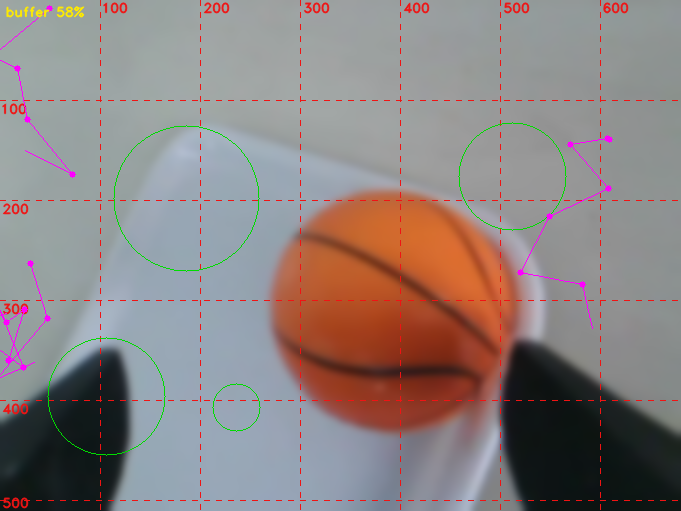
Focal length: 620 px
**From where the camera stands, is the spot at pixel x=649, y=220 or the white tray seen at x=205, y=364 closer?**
It's the spot at pixel x=649, y=220.

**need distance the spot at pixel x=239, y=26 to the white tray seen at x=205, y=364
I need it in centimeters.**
Best guess: 17.3 cm.

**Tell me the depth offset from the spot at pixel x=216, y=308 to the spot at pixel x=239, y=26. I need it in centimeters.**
6.5 cm behind.

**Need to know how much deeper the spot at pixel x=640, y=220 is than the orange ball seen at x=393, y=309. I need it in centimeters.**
By about 3.3 cm.

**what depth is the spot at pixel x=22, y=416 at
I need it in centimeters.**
Depth: 8.8 cm.

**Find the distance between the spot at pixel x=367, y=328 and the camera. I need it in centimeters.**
Estimated at 13.4 cm.

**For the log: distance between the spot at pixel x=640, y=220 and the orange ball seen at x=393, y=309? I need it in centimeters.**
Roughly 7.7 cm in a straight line.

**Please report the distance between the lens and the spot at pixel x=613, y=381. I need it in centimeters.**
15.7 cm, roughly.

